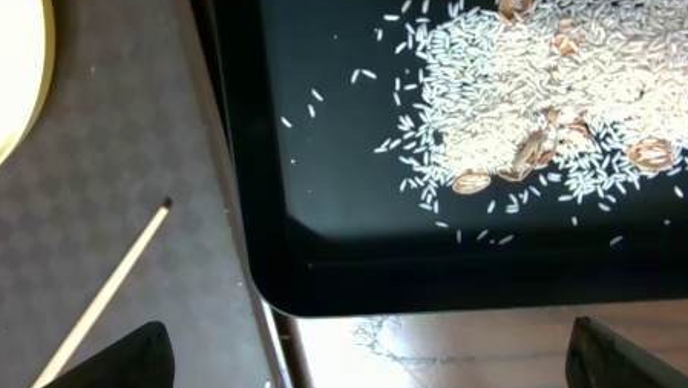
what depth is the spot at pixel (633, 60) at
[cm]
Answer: Approximately 21.8 cm.
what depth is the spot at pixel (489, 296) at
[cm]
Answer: It's roughly 22.4 cm from the lens.
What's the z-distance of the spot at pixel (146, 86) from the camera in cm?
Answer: It's about 24.7 cm away.
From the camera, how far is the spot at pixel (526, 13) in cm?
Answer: Its depth is about 21.9 cm.
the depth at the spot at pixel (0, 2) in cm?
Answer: Estimated at 24.4 cm.
